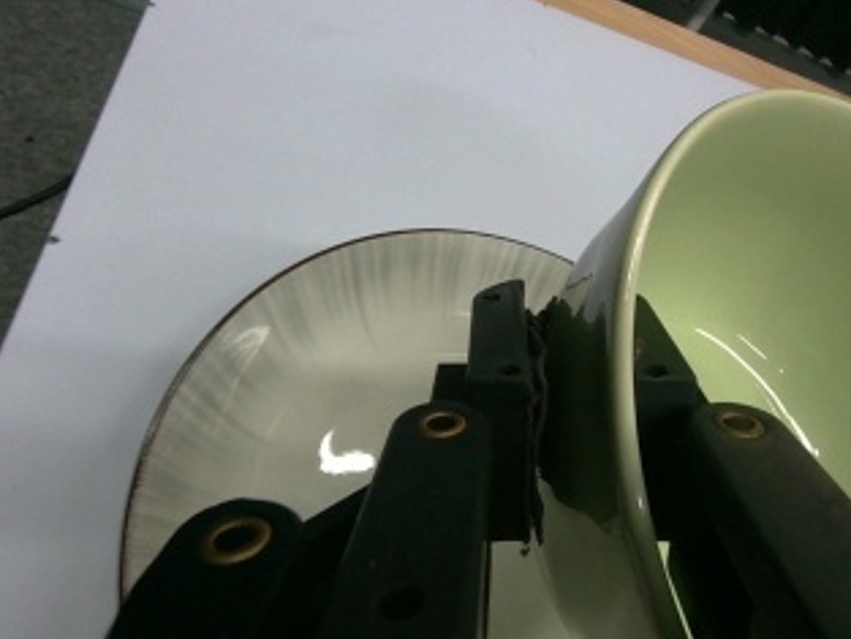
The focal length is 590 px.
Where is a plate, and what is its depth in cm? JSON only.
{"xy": [297, 382], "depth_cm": 16.4}
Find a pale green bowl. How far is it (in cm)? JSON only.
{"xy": [841, 289], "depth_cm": 17.1}
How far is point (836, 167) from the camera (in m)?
0.147
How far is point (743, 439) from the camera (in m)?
0.069
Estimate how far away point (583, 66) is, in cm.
35.0
